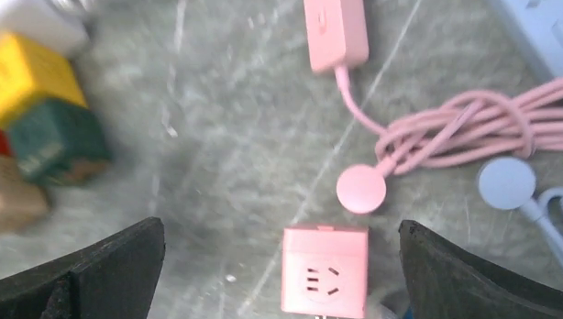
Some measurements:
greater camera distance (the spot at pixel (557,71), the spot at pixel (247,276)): spot at pixel (247,276)
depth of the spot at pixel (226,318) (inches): 13.6
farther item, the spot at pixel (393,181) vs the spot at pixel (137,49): spot at pixel (137,49)
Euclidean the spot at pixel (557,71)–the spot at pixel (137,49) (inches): 14.0
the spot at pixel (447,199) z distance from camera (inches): 12.2
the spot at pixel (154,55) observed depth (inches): 15.1
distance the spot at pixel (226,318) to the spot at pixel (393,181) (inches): 7.4
